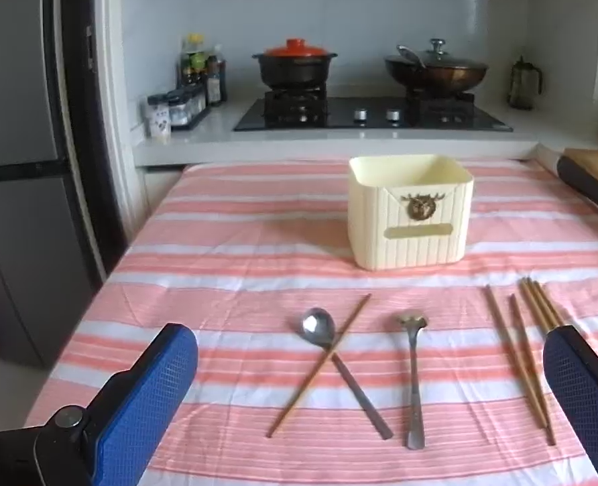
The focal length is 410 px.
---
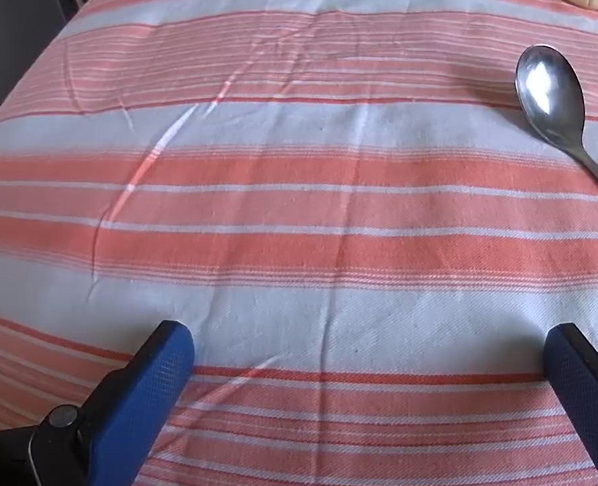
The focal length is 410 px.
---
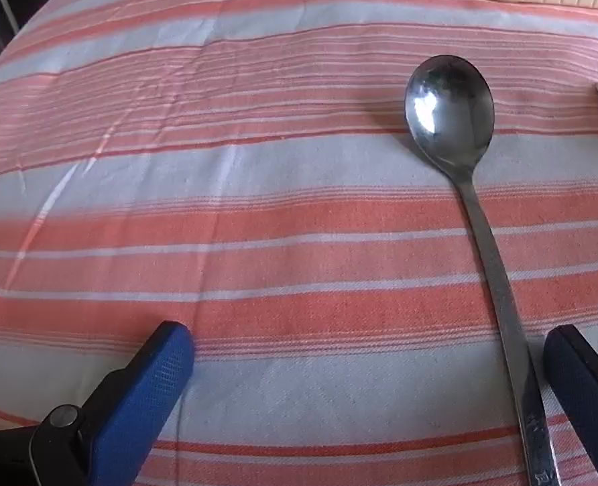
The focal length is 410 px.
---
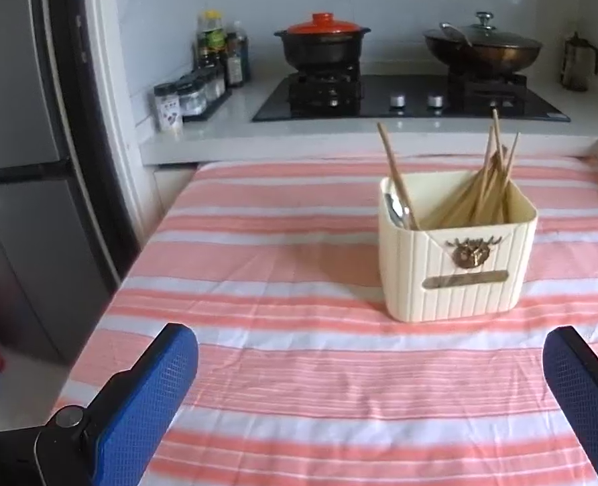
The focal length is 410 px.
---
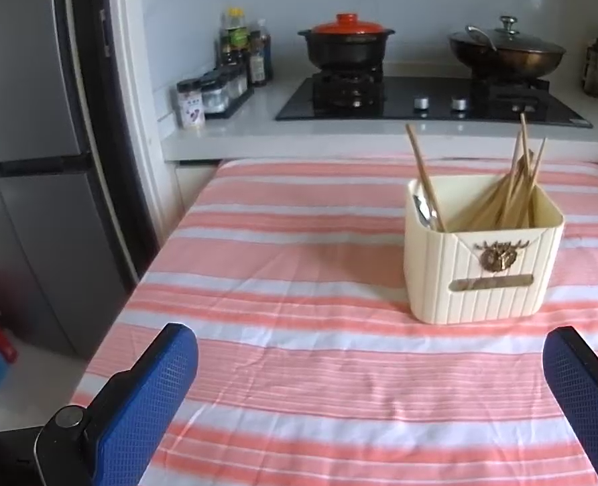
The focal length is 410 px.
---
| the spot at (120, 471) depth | 0.08 m |
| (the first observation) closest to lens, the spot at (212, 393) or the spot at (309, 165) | the spot at (212, 393) |
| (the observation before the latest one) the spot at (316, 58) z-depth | 0.95 m |
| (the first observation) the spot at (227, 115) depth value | 1.21 m |
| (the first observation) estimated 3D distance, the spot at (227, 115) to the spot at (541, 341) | 1.07 m |
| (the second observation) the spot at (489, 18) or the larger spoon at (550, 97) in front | the larger spoon at (550, 97) |
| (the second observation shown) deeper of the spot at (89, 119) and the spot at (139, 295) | the spot at (89, 119) |
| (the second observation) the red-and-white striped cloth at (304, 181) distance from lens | 0.14 m |
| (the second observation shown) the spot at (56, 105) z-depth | 0.19 m |
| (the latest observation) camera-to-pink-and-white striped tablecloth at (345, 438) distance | 0.34 m |
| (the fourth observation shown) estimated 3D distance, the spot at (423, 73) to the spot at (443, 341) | 1.08 m |
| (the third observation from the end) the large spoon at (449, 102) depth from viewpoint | 0.14 m |
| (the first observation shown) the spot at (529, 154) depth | 0.92 m |
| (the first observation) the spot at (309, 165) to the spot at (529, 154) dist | 0.56 m |
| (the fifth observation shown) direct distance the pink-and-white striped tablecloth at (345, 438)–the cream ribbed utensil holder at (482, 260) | 0.22 m |
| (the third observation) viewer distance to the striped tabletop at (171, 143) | 0.16 m |
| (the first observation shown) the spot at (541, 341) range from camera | 0.41 m |
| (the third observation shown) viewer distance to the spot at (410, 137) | 0.15 m |
